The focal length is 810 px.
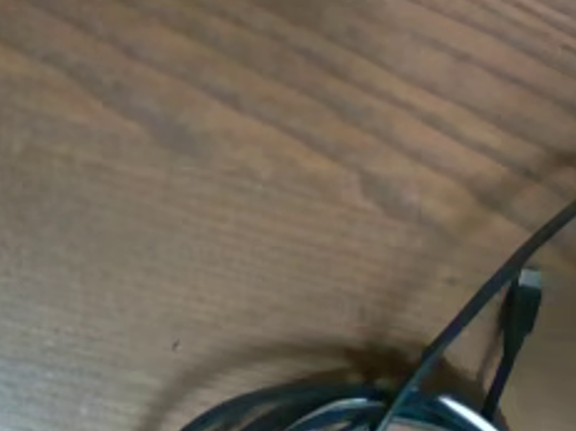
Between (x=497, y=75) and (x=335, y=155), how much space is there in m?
0.072

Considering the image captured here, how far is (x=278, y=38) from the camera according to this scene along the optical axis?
0.289 m

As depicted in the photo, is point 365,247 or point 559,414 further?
point 559,414

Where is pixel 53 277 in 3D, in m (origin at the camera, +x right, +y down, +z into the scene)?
(-0.076, 0.020, 0.257)

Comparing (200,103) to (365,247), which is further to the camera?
(365,247)

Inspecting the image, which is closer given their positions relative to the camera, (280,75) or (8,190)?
(8,190)

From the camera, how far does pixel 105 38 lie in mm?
262

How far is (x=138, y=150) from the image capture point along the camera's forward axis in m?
0.268

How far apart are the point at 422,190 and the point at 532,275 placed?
0.058 meters

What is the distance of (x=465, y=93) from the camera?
1.060 feet

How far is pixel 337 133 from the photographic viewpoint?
301 millimetres

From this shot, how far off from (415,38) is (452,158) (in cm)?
4.6

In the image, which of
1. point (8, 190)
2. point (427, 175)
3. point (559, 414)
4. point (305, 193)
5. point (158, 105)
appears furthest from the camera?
point (559, 414)

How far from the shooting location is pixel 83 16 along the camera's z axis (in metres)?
0.259

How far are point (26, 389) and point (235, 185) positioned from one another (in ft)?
0.327

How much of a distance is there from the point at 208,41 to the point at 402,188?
0.090 metres

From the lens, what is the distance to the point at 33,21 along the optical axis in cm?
25.2

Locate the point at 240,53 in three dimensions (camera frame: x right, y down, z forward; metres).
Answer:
(-0.017, -0.054, 0.283)

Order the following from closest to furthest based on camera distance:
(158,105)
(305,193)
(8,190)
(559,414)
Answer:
(8,190) < (158,105) < (305,193) < (559,414)

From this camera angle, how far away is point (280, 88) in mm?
290

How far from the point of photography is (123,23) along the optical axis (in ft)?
0.868

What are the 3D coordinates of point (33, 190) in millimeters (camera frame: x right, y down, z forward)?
(-81, -9, 253)

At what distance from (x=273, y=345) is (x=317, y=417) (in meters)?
0.030
